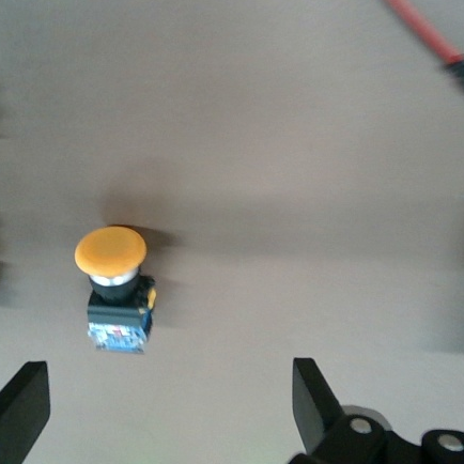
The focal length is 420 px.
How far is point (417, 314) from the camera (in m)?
0.256
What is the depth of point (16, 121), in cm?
21.5
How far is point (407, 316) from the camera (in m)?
0.258
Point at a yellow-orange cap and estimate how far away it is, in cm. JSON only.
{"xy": [111, 250], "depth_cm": 22.5}
